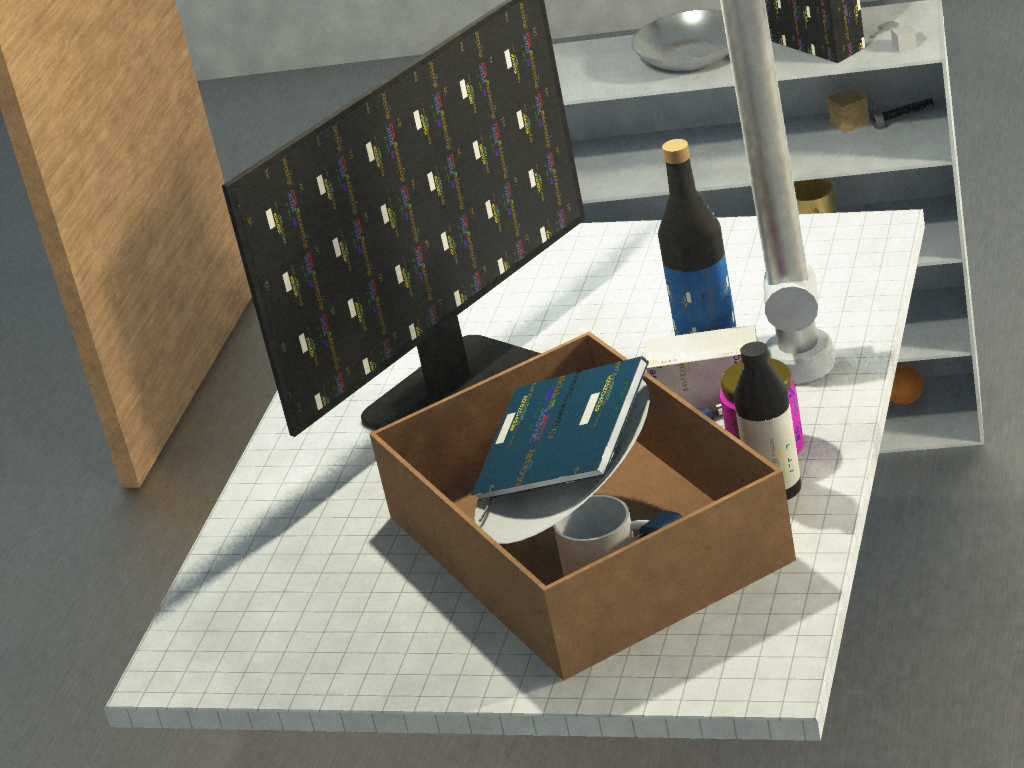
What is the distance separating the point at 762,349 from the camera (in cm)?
282.8

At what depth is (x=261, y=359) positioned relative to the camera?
4.76 m

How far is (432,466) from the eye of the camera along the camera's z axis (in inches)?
118.70

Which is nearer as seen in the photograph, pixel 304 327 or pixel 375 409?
pixel 304 327

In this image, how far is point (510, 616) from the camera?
2778 millimetres

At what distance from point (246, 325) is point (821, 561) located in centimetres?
225.7

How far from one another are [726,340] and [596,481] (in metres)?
0.36

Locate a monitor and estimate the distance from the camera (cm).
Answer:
(409, 220), 306.3 cm

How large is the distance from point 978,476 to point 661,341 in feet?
3.65

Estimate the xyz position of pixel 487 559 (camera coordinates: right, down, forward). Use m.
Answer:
(-0.026, 0.188, 2.767)

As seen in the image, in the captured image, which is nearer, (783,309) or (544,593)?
(544,593)

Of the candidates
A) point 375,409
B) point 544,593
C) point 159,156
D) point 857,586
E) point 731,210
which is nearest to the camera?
point 544,593

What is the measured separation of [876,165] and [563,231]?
776 mm

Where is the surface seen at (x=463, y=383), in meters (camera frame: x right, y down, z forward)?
(-0.061, -0.001, 3.222)

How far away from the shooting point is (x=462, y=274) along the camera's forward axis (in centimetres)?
315.8

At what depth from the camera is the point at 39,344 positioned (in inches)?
195.18

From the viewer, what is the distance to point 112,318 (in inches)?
172.06

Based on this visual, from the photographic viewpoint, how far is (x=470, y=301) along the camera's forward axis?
125.30 inches
